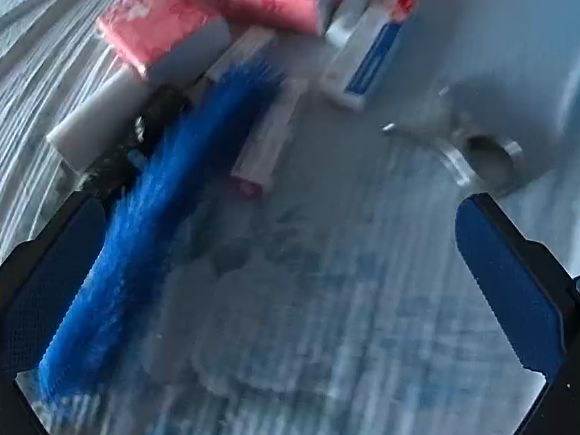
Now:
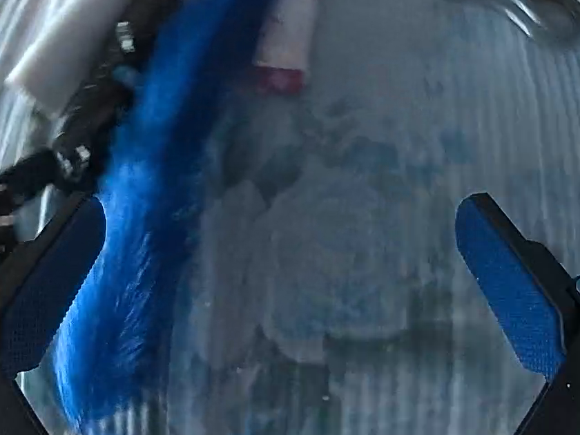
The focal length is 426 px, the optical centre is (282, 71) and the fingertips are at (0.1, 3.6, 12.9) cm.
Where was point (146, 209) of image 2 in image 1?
[127, 263]
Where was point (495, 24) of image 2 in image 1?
[437, 169]
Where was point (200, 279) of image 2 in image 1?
[157, 319]
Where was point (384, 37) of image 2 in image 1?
[339, 166]
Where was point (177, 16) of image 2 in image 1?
[180, 122]
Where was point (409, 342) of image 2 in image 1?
[291, 400]
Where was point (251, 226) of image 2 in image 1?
[201, 290]
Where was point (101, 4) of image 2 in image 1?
[126, 94]
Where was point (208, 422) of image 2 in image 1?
[137, 417]
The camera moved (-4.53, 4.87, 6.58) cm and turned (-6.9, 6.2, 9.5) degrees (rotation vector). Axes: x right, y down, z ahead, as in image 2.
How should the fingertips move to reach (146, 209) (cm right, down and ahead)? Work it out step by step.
In image 1: (127, 263)
Lens distortion: too large to triangulate
Depth ~ 18.7 cm
Right of the camera ~ -6.4 cm
Down from the camera ~ 6.5 cm
From the fingertips = (right, down, depth) - fingertips = (-6.4, 6.5, 18.7) - (0.1, 3.6, 12.9) = (-6.5, 2.9, 5.8) cm
If I closed now, would that point be between the fingertips? no
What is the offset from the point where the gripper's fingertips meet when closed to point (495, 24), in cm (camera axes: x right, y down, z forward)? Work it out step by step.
In image 1: (437, 169)
Lens distortion: too large to triangulate
Depth ~ 24.1 cm
Right of the camera ~ 13.3 cm
Down from the camera ~ -2.9 cm
From the fingertips = (right, down, depth) - fingertips = (13.3, -2.9, 24.1) - (0.1, 3.6, 12.9) = (13.2, -6.5, 11.2) cm
If I closed now, would that point be between the fingertips? no
